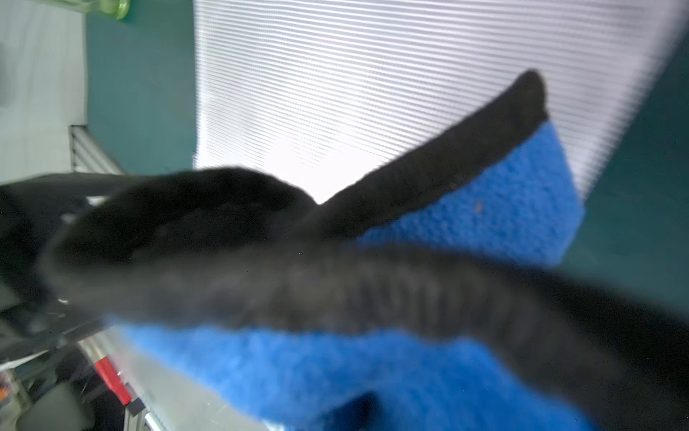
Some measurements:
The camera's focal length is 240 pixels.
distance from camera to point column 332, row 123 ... 198mm
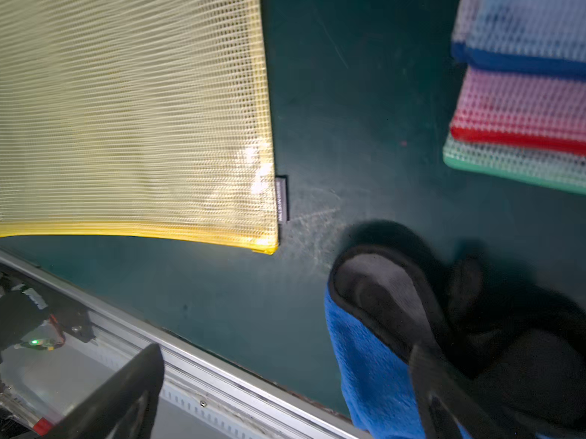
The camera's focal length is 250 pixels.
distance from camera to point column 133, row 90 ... 198mm
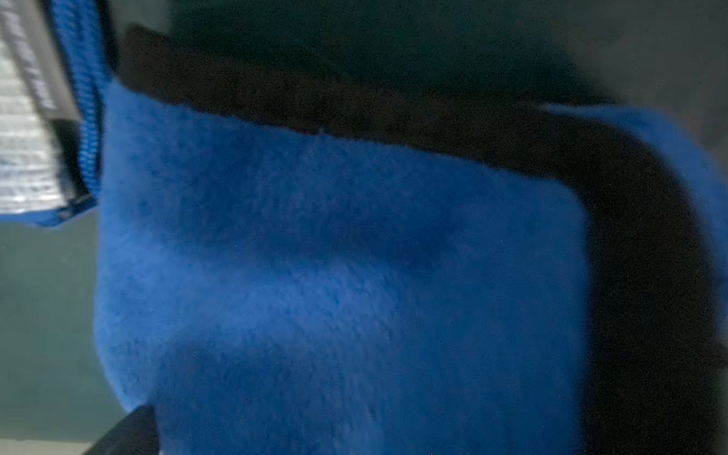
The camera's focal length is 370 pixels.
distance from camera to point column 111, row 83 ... 72mm
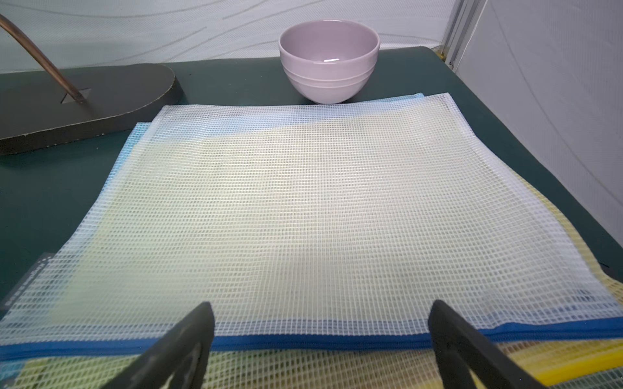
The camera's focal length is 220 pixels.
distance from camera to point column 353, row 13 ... 362mm
